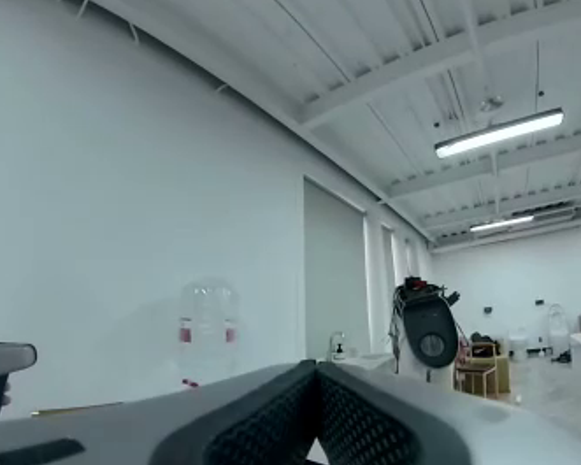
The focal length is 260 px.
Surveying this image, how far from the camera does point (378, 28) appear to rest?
1515 mm

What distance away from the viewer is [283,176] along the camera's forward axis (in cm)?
229.2

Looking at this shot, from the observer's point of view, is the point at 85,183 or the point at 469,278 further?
the point at 469,278

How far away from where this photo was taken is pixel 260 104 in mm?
2039

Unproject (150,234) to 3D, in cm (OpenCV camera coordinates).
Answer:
(-74.0, 0.8, 133.1)

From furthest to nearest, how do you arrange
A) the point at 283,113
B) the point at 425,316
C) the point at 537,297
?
the point at 537,297 > the point at 283,113 > the point at 425,316

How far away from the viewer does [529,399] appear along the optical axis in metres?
2.070

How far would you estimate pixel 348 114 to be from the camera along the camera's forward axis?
7.850 feet

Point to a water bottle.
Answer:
(208, 314)

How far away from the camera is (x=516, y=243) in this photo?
3902 mm

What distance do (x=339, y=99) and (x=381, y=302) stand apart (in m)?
2.713

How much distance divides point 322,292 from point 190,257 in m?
1.507

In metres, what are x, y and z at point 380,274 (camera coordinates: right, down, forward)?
(1.279, 0.608, 3.637)

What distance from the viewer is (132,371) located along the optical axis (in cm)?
108.8

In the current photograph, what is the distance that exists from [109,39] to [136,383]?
1.939 metres

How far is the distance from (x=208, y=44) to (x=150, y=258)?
58.58 inches

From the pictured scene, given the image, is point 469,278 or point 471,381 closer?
point 471,381

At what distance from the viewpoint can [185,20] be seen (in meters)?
1.478
